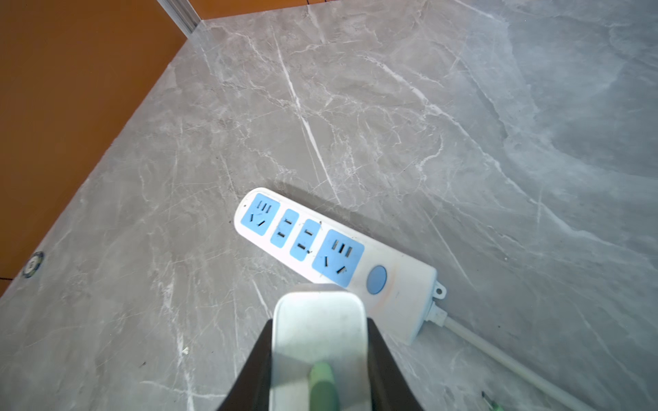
- far object the spot at pixel [515, 216] vs the white charger block at [319, 341]: The spot at pixel [515, 216].
- far object the spot at pixel [254, 93] vs the spot at pixel [469, 382]: The spot at pixel [254, 93].
- more distant of the spot at pixel [358, 207] / the white power strip at [320, 249]: The spot at pixel [358, 207].
- depth excess of the spot at pixel [581, 84] over the spot at pixel [423, 355]: 37 millimetres.
- Distance (the spot at pixel [423, 355], the white power strip at [320, 249]): 102 millimetres.
- 3D distance between the spot at pixel [469, 382] and the white charger block at [319, 341]: 142 millimetres.
- distance the spot at pixel [515, 216] to the spot at pixel [545, 24]: 204 millimetres.
- est. distance the spot at pixel [254, 93] to the spot at pixel [358, 207]: 250 millimetres.
